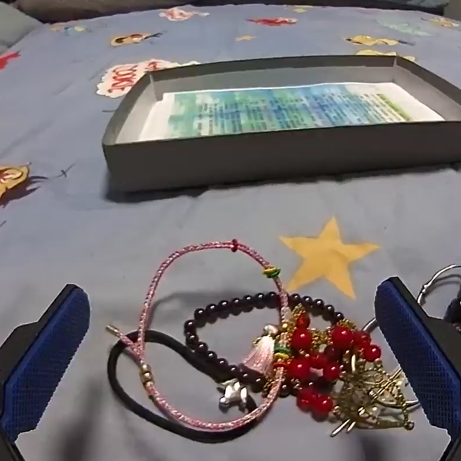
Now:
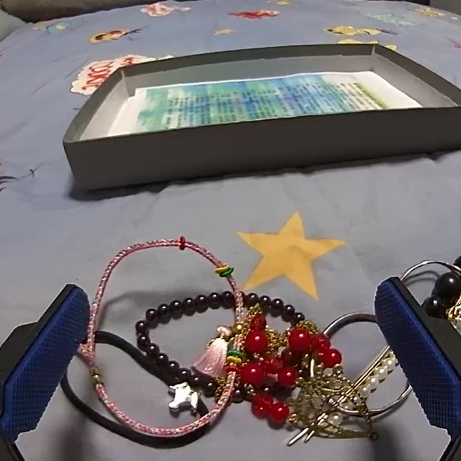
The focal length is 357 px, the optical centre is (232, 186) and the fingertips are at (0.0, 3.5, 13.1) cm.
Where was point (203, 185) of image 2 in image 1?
[242, 189]
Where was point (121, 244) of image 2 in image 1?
[172, 246]
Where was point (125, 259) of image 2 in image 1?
[177, 260]
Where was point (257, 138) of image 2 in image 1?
[291, 147]
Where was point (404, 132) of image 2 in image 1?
[428, 143]
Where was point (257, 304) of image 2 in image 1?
[300, 304]
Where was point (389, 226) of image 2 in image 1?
[418, 232]
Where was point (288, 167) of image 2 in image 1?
[321, 174]
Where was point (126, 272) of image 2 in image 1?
[175, 273]
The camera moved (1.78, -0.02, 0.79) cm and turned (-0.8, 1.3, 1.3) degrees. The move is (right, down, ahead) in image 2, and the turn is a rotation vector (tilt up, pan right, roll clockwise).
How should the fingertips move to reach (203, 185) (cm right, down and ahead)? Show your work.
Match in image 1: (242, 189)
Lens distortion: small
Corrected for the turn = (242, 189) rotated by (0.8, -1.3, -1.3) degrees = (234, 184)
Parallax in x = 234 - 203 = 31 px
Pixels from centre = 234 - 232 = 2 px
Depth = (focal length · move right - pixels from centre · move ahead) / parallax = (357 · 1.78 - 2 · 0.79) / 31 = (635.46 - 1.58) / 31 = 633.88 / 31 = 20.4 cm
Right of the camera = (x - centre x) · depth / focal length = (203 - 232) · 20.4 / 357 = -1.7 cm
Down from the camera = (y - centre y) · depth / focal length = (185 - 186) · 20.4 / 357 = -0.1 cm
From the fingertips = (right, down, depth) - fingertips = (-1.7, -0.1, 20.4) - (0.0, 3.5, 13.1) = (-1.7, -3.6, 7.3) cm
Would the fingertips close on that exact spot? no
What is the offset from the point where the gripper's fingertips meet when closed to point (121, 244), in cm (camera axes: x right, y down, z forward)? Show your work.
Match in image 1: (172, 246)
Lens distortion: too large to triangulate
Depth ≈ 17.1 cm
Right of the camera ≈ -5.6 cm
Down from the camera ≈ 2.9 cm
From the fingertips = (right, down, depth) - fingertips = (-5.6, 2.9, 17.1) - (0.0, 3.5, 13.1) = (-5.6, -0.6, 4.0) cm
Would the fingertips close on that exact spot? no
